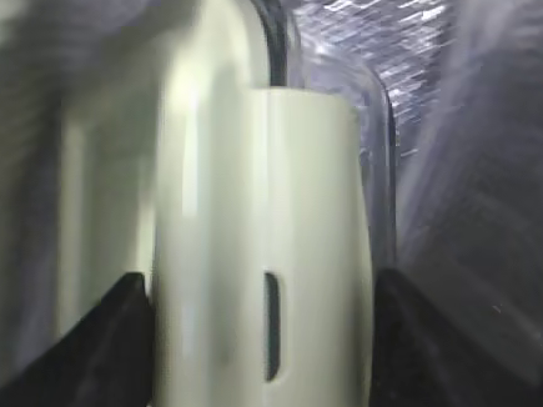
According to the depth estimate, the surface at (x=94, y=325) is 0.09 m from the camera.
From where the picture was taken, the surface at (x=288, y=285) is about 0.09 m away.
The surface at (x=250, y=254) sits 0.09 m from the camera.
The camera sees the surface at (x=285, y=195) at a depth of 0.09 m.
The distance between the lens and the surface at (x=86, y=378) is 0.08 m.
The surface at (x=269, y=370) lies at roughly 0.09 m from the camera.
